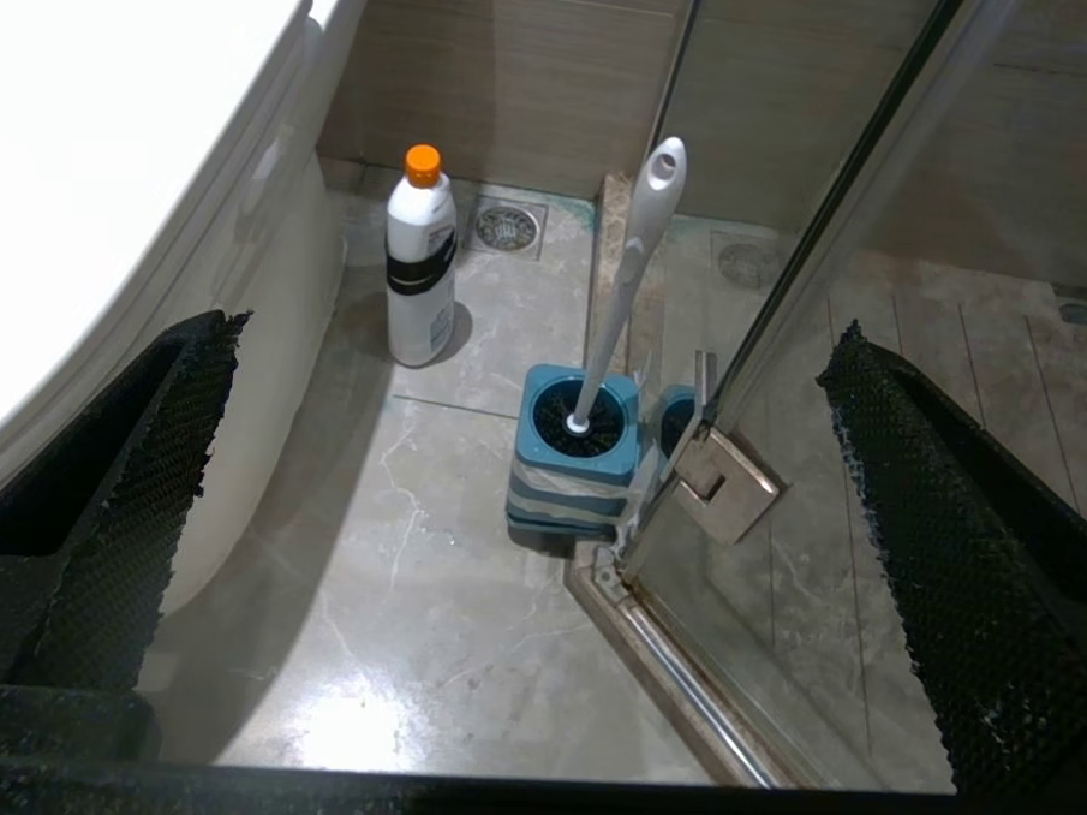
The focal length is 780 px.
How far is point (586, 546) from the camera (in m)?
0.704
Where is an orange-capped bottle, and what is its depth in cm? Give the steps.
Pixel: (419, 265)
Opposite edges: (386, 256), (455, 256)
Apparent size = 455 − 386 = 69 px
Physical size ≈ 7.0 cm
Depth = focal length × physical size ÷ apparent size = 780 × 7.0 ÷ 69 = 79.1 cm
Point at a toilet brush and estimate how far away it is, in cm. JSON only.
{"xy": [627, 273], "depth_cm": 48.6}
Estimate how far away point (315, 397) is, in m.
0.832
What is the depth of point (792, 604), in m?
0.471
